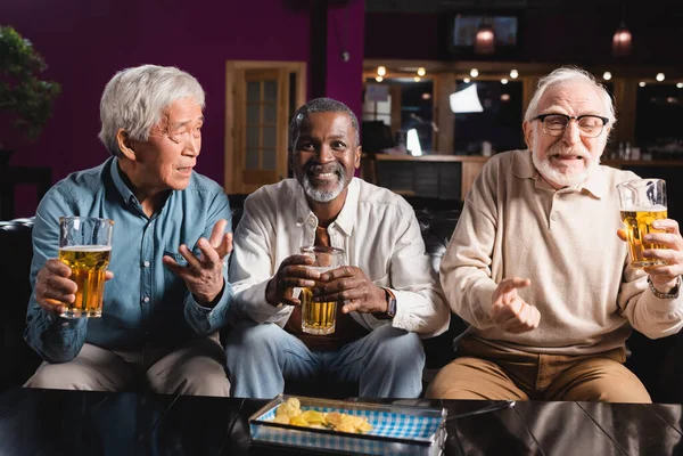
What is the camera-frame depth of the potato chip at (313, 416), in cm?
130.3
